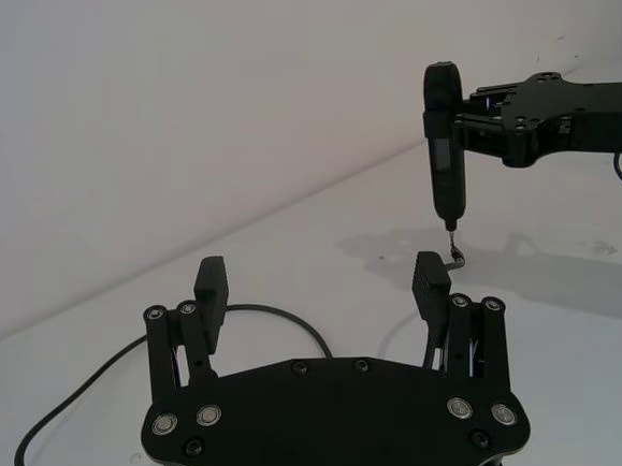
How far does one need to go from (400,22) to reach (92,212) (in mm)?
408

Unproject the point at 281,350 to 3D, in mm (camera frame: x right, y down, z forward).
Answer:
(-23, 93, 334)

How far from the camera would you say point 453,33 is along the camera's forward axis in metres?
0.552

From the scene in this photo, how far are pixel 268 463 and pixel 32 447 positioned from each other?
30.7 cm

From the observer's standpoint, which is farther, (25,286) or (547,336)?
(25,286)

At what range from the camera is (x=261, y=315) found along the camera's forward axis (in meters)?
0.371

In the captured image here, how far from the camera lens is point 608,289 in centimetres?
32.6

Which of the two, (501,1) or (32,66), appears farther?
(501,1)

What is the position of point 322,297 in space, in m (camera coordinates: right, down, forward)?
(0.010, 0.057, 0.375)

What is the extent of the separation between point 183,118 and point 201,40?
7.6 centimetres

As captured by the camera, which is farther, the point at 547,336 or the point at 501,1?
the point at 501,1

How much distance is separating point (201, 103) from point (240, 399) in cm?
37.6

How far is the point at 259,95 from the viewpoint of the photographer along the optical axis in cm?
45.5

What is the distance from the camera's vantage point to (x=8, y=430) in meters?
0.323

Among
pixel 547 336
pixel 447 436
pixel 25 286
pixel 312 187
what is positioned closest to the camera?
pixel 447 436

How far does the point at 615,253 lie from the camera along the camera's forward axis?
354mm

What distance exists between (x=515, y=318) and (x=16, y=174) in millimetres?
435

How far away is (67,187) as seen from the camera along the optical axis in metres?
0.396

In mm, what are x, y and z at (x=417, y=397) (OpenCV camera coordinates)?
(27, 41, 106)

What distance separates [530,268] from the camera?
35.9 cm

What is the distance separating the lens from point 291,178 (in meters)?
0.513

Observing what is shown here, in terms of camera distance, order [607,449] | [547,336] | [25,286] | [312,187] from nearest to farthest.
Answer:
[607,449] → [547,336] → [25,286] → [312,187]

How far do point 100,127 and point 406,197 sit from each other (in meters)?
0.326
